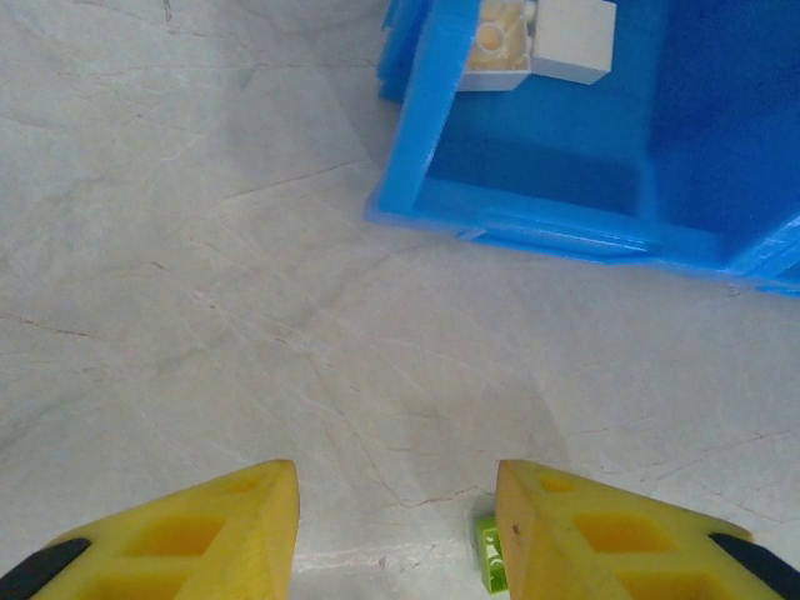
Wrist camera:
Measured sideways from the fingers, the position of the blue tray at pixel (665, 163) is 0.14 m right.
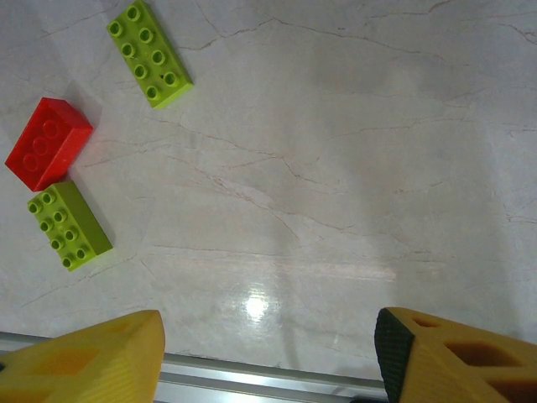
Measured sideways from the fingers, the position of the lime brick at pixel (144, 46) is 0.08 m left.
